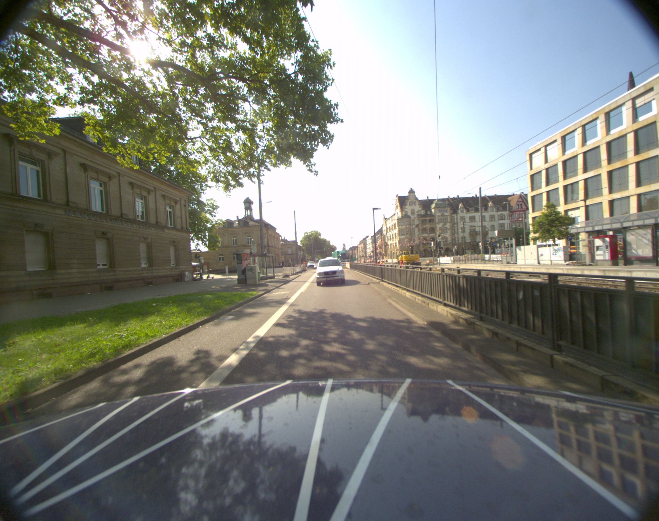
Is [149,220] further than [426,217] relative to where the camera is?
No

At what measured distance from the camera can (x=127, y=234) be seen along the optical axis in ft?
57.5

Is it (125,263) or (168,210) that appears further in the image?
(168,210)

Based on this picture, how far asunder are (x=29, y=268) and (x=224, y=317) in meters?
13.1

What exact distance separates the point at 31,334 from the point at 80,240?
39.4 ft

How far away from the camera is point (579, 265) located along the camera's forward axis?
1577 centimetres

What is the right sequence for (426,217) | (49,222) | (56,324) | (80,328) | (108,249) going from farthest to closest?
(426,217) > (108,249) > (49,222) > (56,324) > (80,328)

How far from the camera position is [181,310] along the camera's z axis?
8.44m

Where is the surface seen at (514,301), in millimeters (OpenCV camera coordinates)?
(2688, 562, 3379)

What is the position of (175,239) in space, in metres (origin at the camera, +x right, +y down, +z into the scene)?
(-15.41, -2.33, 22.96)

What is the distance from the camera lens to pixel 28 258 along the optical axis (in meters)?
12.0

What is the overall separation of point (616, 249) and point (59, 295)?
1301 inches

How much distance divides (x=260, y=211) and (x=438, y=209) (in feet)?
231

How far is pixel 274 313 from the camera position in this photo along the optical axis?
7796 millimetres

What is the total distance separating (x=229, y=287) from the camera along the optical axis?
1752 centimetres

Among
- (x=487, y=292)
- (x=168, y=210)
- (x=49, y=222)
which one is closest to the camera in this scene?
(x=487, y=292)

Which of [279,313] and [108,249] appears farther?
[108,249]

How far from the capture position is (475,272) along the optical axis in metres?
19.9

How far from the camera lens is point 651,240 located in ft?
41.8

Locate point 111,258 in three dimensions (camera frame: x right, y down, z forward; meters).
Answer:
(-15.42, -0.34, 16.31)

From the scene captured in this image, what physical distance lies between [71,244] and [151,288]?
567 centimetres

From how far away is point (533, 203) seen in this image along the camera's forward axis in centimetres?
4078

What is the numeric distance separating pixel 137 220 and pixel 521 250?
33940 mm
